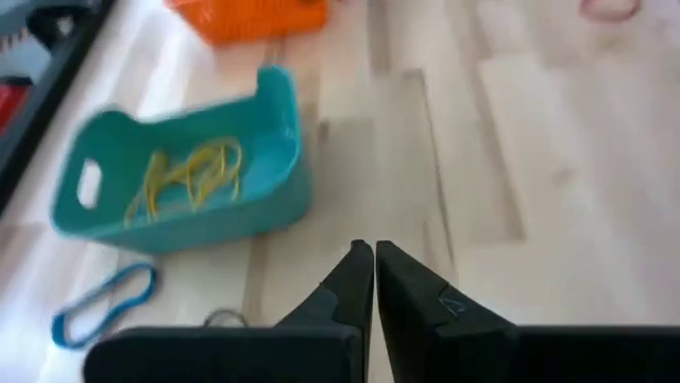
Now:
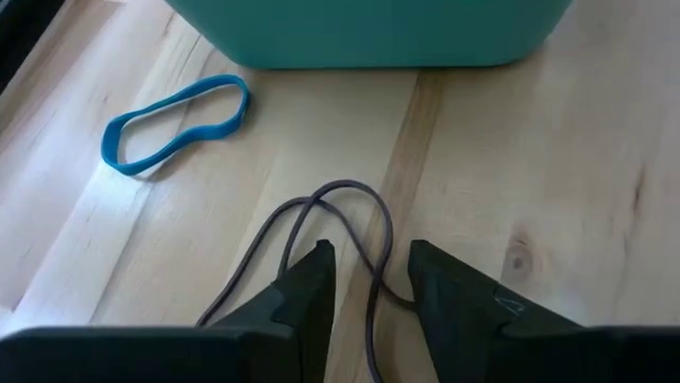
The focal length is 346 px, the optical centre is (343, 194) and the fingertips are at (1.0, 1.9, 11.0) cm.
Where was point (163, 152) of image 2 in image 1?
[102, 323]
